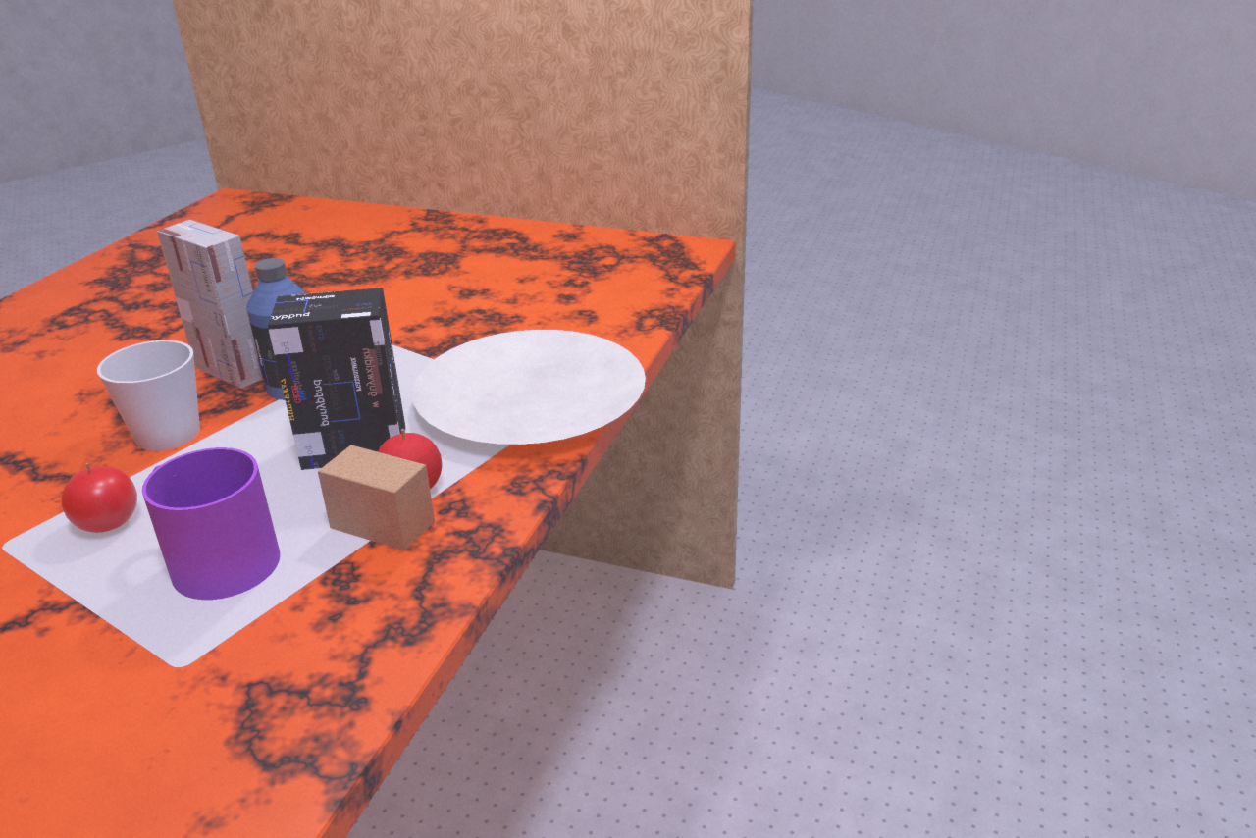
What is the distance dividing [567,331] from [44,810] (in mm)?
710

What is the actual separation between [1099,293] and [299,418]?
2435 mm

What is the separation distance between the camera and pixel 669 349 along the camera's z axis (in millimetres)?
1257

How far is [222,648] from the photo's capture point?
0.812 m

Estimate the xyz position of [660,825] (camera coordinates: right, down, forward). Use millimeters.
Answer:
(45, 553, 1420)

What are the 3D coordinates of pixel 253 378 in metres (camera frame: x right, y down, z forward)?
(-0.420, -0.046, 1.173)

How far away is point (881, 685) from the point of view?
64.07 inches

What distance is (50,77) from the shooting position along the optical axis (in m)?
3.886

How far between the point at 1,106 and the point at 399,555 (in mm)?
3804

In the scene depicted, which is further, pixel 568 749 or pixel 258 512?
pixel 568 749

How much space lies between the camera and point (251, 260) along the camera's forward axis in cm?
148.6

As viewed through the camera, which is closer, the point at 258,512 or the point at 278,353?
the point at 258,512

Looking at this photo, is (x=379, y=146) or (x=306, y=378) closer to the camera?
(x=306, y=378)

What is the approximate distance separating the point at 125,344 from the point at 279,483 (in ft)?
1.350

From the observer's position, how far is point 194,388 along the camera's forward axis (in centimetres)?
106.3

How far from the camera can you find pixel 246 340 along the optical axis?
1151 millimetres

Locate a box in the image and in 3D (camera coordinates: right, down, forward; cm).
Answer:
(213, 299), at (-44.3, -12.7, 111.6)

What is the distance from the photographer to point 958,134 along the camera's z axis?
4079mm
